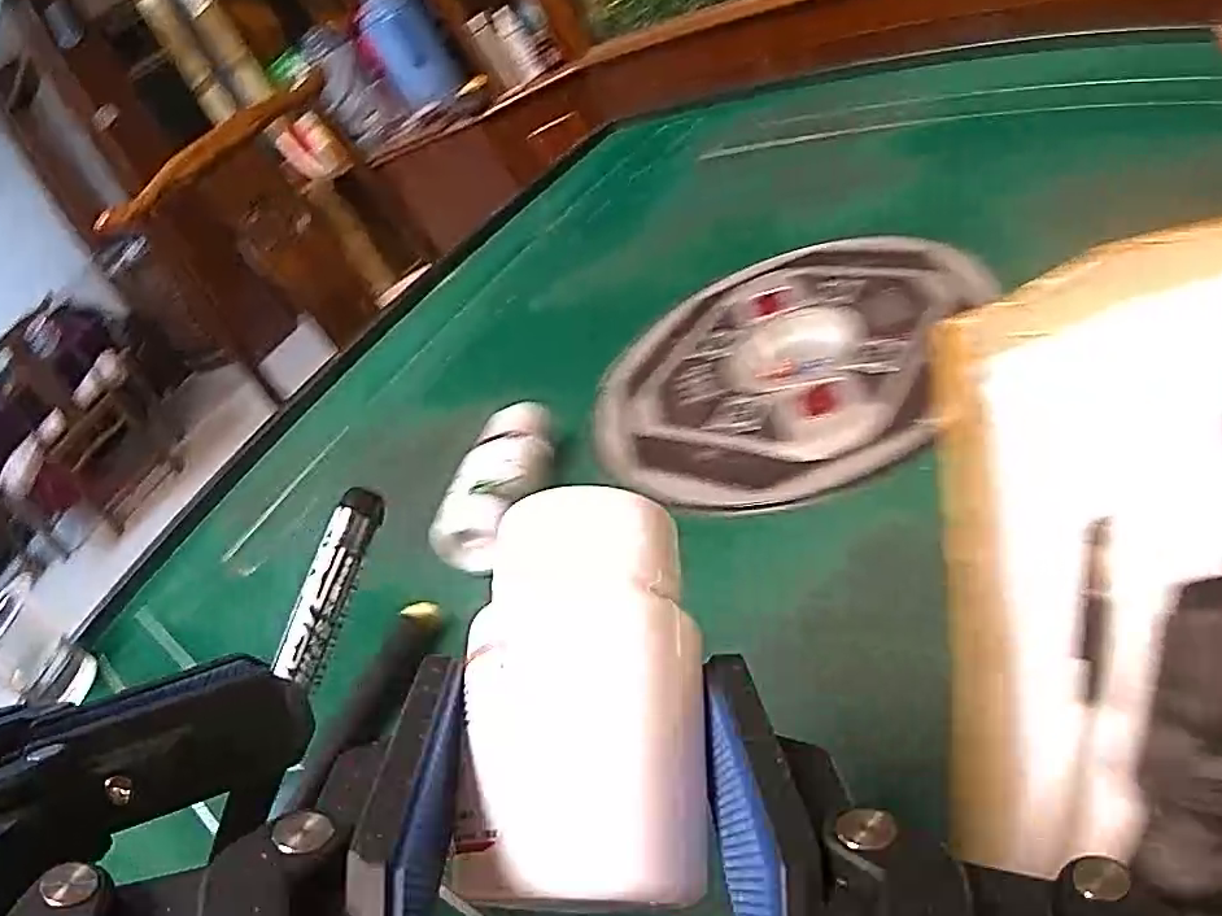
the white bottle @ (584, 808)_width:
3.2 centimetres
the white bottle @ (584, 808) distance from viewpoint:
9.2 centimetres
